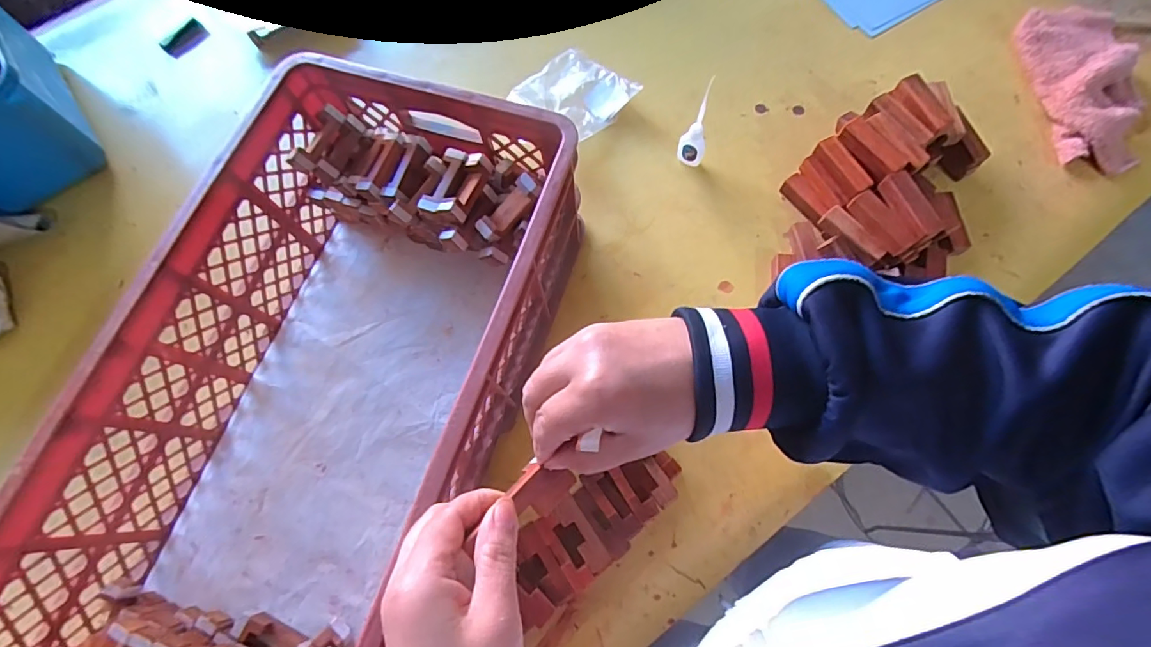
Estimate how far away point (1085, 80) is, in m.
0.633
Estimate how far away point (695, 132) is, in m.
0.600
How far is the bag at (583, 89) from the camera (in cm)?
68.6
